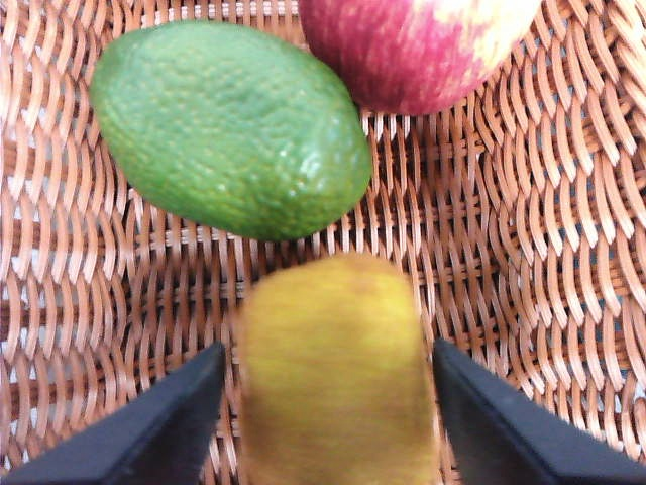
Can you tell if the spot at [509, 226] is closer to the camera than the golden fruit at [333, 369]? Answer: no
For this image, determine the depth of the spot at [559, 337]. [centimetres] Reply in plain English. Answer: Approximately 14.4 centimetres.
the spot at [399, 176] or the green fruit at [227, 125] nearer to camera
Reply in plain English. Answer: The green fruit at [227, 125] is closer to the camera.
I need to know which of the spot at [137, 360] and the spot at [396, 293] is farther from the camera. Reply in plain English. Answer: That would be the spot at [137, 360].
